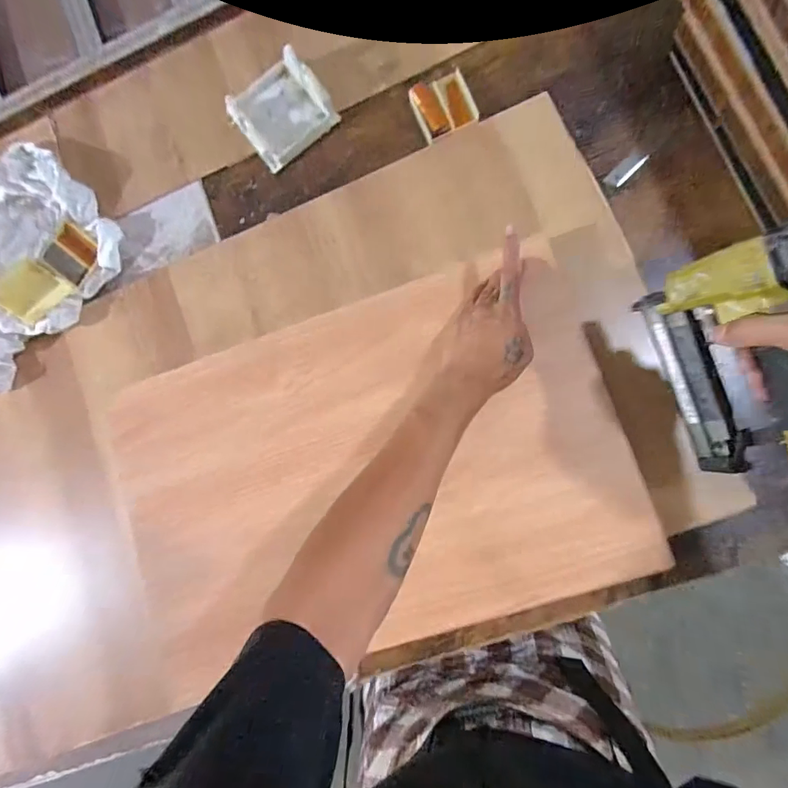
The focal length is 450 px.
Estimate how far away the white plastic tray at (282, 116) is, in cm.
57.2
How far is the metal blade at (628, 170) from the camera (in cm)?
52.9
